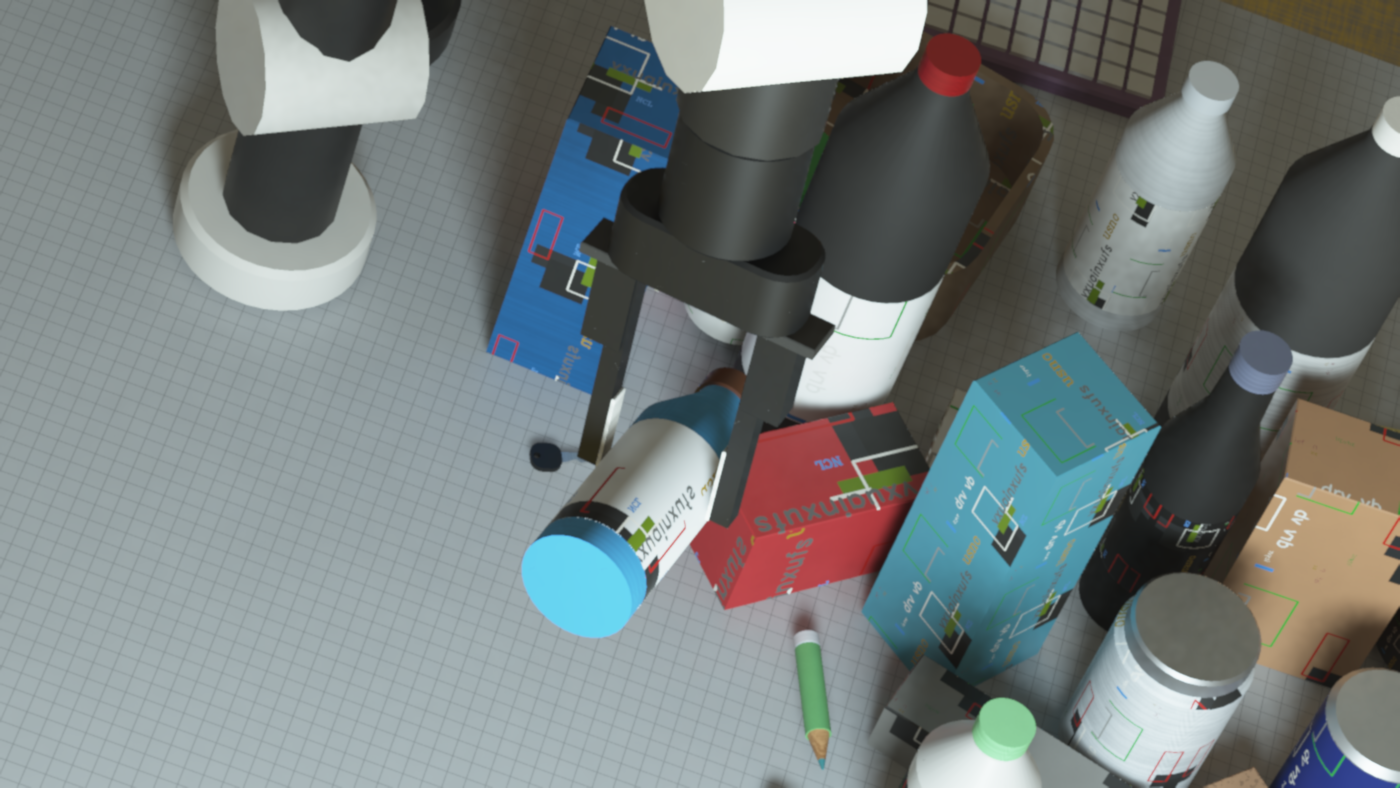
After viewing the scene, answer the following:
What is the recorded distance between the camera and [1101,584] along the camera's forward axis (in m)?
2.587

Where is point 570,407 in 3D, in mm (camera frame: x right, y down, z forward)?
(-73, 8, 2605)

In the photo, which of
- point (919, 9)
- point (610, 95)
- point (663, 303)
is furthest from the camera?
point (663, 303)

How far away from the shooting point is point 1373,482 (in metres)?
2.507

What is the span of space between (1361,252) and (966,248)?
1.067 ft

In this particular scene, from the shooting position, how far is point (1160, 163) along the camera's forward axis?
2.640 meters

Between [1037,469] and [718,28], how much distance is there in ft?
1.815

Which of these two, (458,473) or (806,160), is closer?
(806,160)

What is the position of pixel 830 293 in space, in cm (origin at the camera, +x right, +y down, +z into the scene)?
(7.1, -5.5, 250.5)

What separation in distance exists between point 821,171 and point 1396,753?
1.440 ft

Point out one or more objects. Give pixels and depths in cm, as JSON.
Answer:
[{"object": "key", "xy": [551, 457], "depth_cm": 257.5}, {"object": "box", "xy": [1010, 512], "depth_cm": 242.0}]

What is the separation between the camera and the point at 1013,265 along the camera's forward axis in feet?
9.043

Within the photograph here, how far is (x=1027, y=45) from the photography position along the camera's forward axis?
2848 mm

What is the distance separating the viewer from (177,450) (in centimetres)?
251.7

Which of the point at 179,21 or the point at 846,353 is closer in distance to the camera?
the point at 846,353

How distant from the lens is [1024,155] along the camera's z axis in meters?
2.771

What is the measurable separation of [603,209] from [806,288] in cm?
49.7

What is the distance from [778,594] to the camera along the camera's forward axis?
255.7cm
